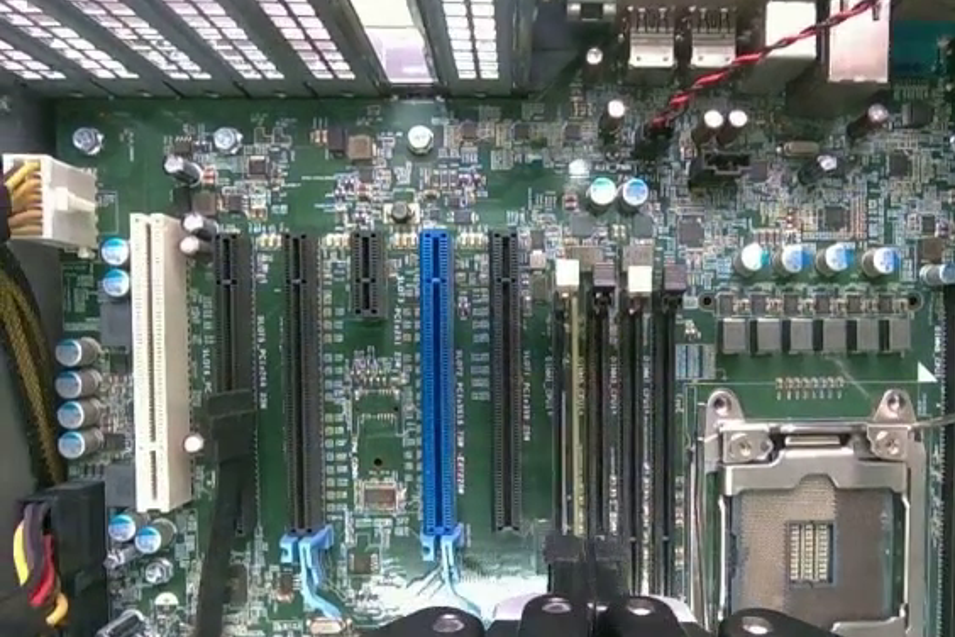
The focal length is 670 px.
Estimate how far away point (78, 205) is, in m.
0.189
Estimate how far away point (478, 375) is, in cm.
20.7
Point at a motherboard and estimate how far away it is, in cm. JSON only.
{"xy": [391, 276], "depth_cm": 20.6}
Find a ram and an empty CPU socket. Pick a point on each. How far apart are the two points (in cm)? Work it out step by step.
Ram: pixel (576, 414), depth ≈ 20.7 cm
Empty CPU socket: pixel (810, 522), depth ≈ 21.0 cm
Gap across the image ≈ 8.2 cm
Depth gap = 21.0 - 20.7 = 0.3 cm
Total distance = √(gap across the image² + depth gap²) = √(8.2² + 0.3²) = 8.2 cm
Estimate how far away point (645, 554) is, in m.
0.208
